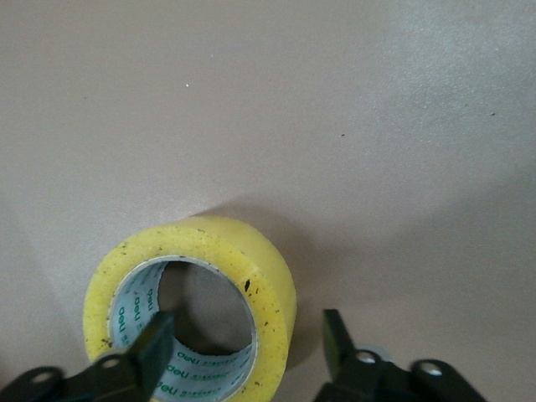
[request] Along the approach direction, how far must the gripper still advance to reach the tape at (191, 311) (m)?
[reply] Approximately 0.051 metres.
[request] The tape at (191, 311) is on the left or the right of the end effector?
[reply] Easy: left.
